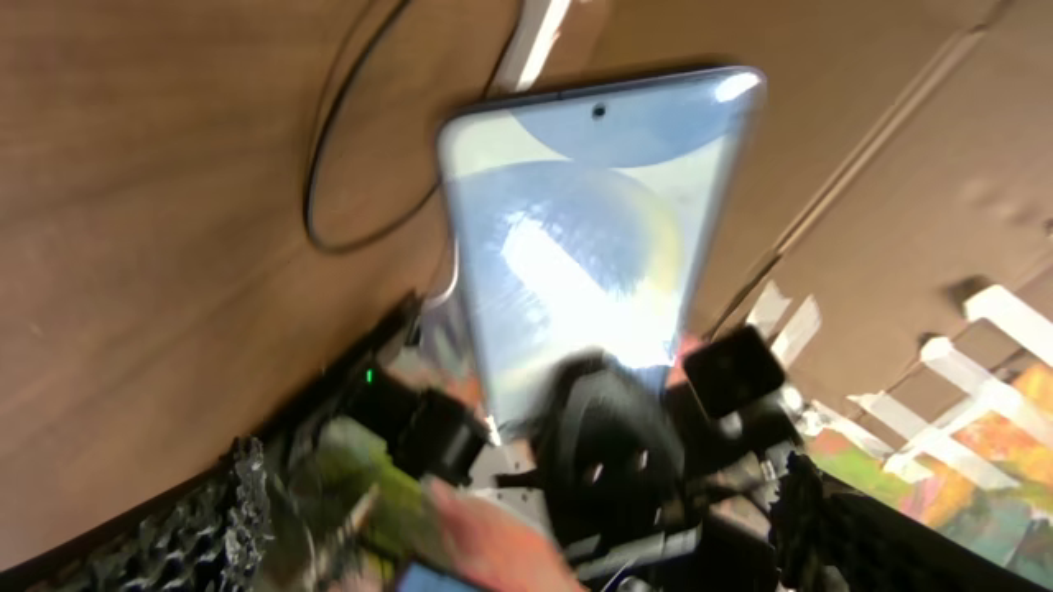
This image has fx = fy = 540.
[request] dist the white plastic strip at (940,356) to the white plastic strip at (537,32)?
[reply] 35.0 in
